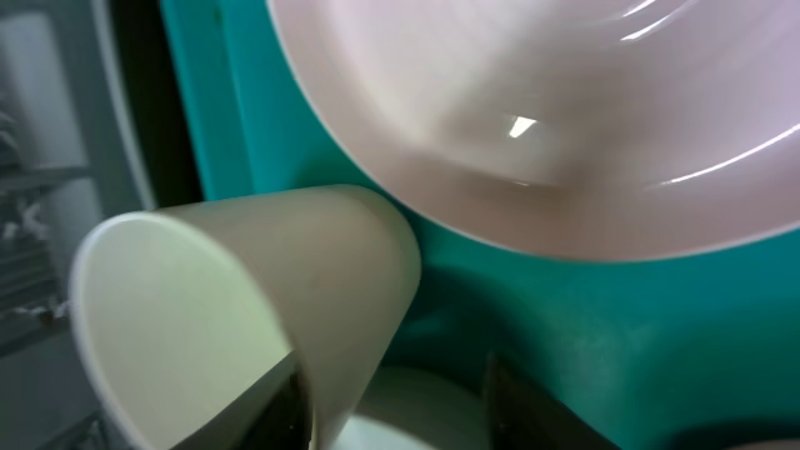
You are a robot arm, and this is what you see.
1. In the gripper frame, how far must I translate up or down so I'm aligned with the plate at (576, 125)?
0.048 meters up
2. how far forward along the tool axis is the plate at (576, 125) relative to the finger tips
Approx. 0.047 meters
3. I need to line up with the plate at (576, 125). How far sideways?
0.052 meters to the right
